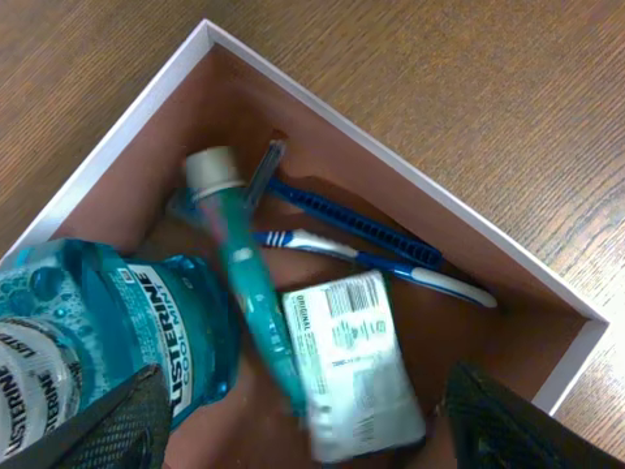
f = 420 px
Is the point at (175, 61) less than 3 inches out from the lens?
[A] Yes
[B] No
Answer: [B] No
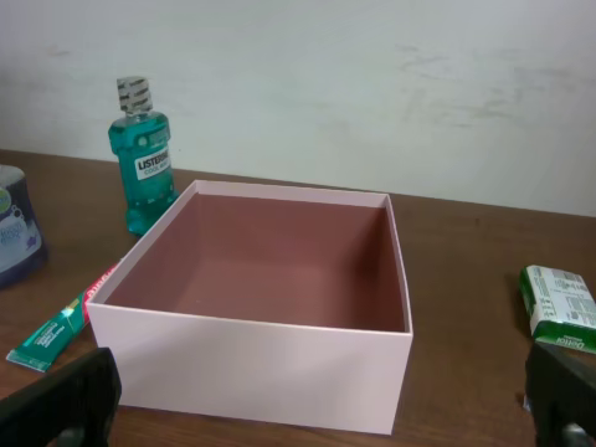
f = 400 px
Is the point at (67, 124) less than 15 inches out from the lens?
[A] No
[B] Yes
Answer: [A] No
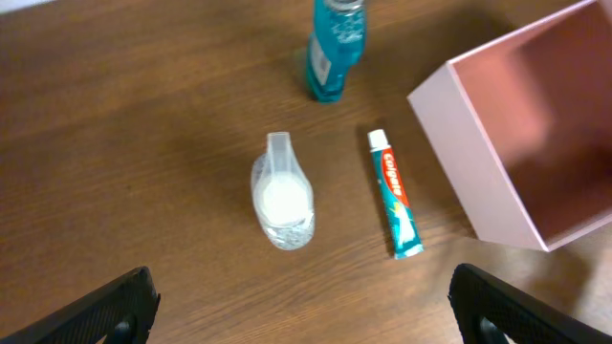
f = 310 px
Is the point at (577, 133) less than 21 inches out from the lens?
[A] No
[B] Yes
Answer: [B] Yes
